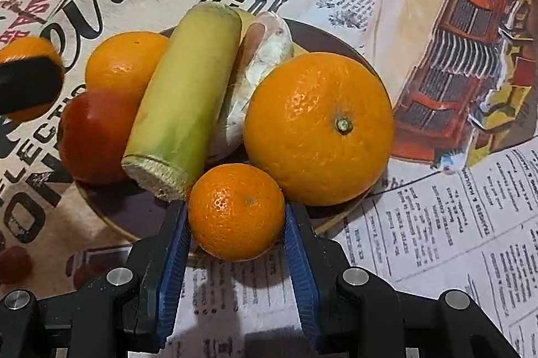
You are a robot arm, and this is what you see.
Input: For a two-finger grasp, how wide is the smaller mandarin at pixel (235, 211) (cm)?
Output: 3.3 cm
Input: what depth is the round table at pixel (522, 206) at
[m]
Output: 0.136 m
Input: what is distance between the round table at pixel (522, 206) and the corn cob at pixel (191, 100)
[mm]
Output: 186 mm
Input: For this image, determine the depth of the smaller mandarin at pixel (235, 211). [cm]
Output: 10.6 cm
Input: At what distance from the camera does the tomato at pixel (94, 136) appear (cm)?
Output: 15.1 cm
